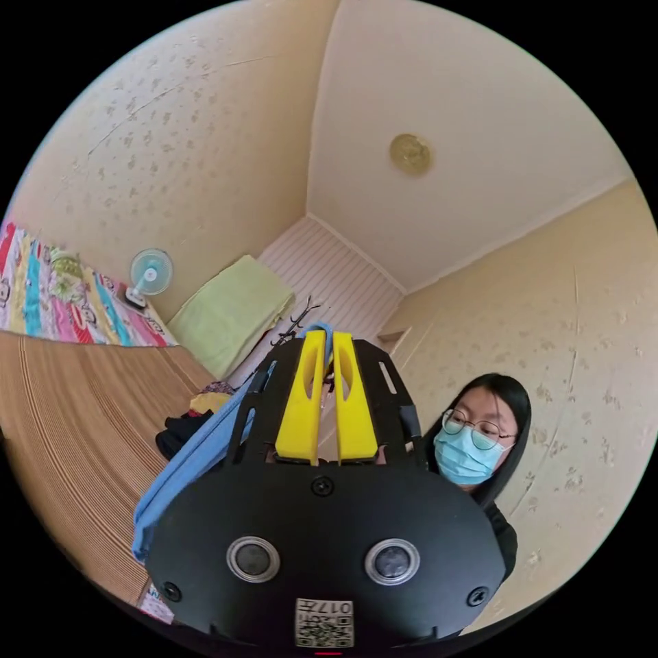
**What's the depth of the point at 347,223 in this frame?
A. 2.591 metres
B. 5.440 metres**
A

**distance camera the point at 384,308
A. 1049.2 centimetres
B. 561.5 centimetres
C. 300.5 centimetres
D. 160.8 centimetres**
C

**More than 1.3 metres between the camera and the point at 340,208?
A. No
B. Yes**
B

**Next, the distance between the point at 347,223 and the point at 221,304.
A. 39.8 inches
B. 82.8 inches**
B

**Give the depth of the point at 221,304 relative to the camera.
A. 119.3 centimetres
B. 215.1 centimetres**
B

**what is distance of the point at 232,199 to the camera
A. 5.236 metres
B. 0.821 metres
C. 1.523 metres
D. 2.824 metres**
C

